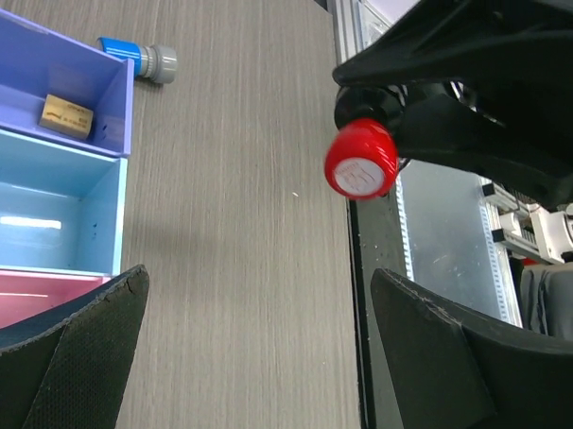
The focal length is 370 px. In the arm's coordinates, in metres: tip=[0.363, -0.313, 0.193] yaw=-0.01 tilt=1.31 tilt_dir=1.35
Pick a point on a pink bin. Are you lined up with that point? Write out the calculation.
Pink bin: at (4, 298)
Spot straight below the gripper: (120, 317)
Offset right in the image ≈ -0.076 m
Offset up in the image ≈ 0.006 m
Image right, in the arm's axes = (cos(yaw), sin(yaw)) = (cos(-0.01), sin(-0.01)) = (1.000, -0.010)
Image up, in the arm's axes = (-sin(yaw), cos(yaw)) = (0.010, 1.000)
Move = offset right * image right + offset up * image up = -0.076 * (1.000, -0.010) + 0.006 * (0.010, 1.000) = (-0.076, 0.007) m
Target = tip + move = (0.363, -0.313) + (-0.076, 0.007) = (0.287, -0.306) m
Distance to move = sqrt((-0.076)^2 + 0.007^2) = 0.076 m
Lined up (within 0.02 m)? 0.076 >= 0.02, so no
